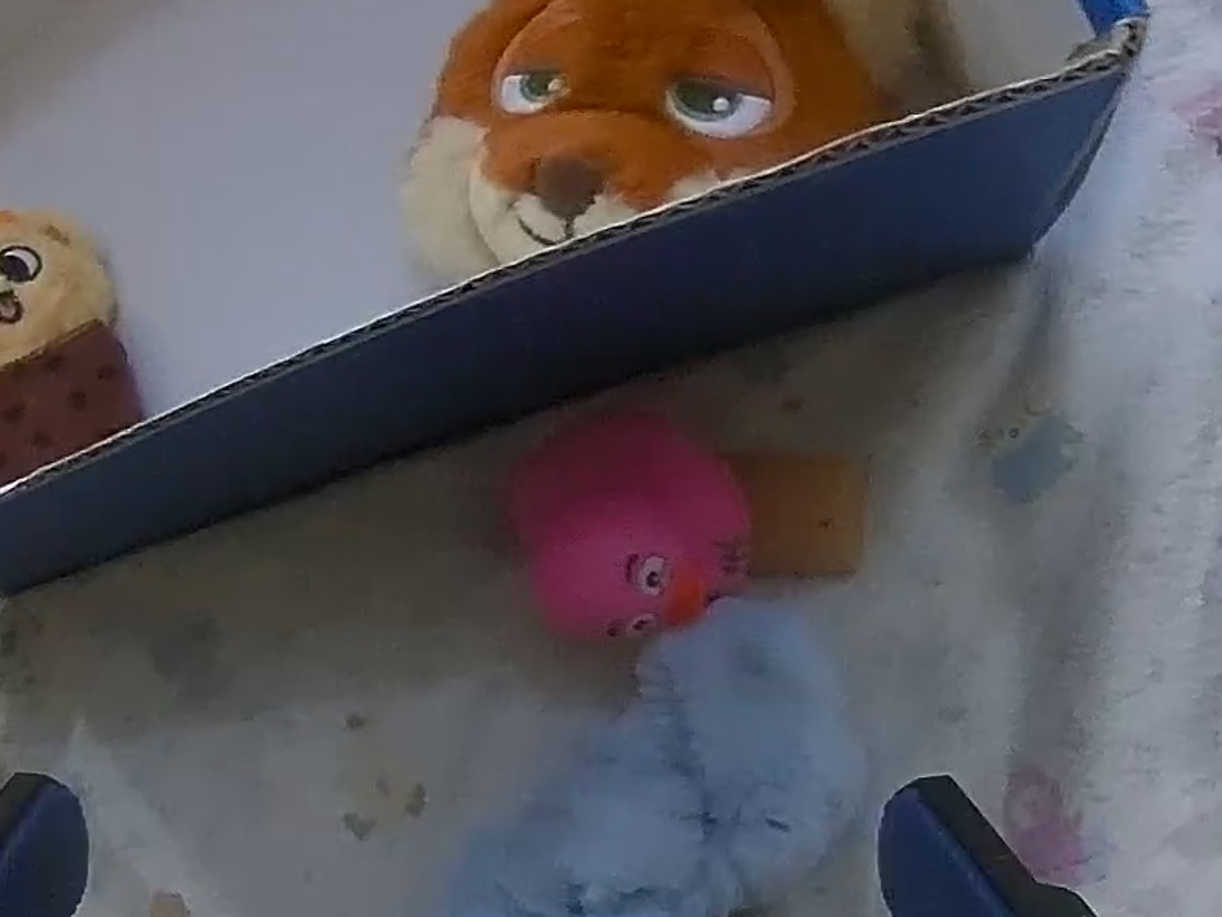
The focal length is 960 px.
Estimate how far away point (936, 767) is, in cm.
16.0
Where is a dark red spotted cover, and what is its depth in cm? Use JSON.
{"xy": [16, 436], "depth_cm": 25.0}
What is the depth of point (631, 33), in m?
0.17
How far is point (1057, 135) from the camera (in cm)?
9.5
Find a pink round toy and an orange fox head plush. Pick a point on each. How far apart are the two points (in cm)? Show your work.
Pink round toy: at (631, 542), depth: about 16.4 cm
Orange fox head plush: at (654, 62), depth: about 16.5 cm
Offset in the image plane: about 9.1 cm
Depth offset = 16.5 - 16.4 = 0.1 cm
Distance = sqrt(offset in the image plane^2 + depth offset^2) = sqrt(9.1^2 + 0.1^2) = 9.1 cm
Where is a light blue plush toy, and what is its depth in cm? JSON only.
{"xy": [638, 868], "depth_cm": 15.1}
